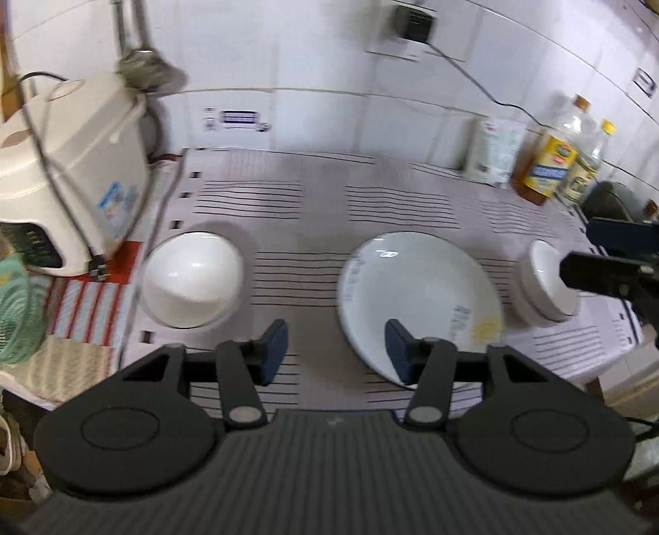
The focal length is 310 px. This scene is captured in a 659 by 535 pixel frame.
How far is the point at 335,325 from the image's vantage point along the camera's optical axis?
348 millimetres

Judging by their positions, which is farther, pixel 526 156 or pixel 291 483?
pixel 526 156

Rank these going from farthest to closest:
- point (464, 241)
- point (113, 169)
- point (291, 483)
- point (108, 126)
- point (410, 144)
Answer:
point (410, 144), point (464, 241), point (113, 169), point (108, 126), point (291, 483)

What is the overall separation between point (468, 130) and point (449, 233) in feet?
0.731

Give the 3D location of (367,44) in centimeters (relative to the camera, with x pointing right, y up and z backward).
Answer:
(5.1, 31.3, -38.0)

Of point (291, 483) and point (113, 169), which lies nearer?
point (291, 483)

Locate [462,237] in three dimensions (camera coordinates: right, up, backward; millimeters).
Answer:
(205, 28, -460)

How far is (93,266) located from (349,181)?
40.2 cm

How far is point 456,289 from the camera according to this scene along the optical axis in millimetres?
367

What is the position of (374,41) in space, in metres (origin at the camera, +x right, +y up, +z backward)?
(0.062, 0.315, -0.374)

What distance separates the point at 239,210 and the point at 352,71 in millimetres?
275

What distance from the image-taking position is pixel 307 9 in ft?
1.079

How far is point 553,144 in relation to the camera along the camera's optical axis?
1.477 feet

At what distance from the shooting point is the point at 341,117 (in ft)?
1.602

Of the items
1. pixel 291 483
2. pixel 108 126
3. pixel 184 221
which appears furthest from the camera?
pixel 184 221

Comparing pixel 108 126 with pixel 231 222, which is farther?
pixel 231 222

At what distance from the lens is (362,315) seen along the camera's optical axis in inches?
13.08

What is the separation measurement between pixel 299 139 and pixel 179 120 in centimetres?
21.8

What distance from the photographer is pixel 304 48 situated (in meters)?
0.382

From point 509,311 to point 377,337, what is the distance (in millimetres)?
214

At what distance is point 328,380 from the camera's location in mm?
308

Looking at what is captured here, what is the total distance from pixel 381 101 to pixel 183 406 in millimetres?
511

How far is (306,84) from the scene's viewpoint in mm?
432
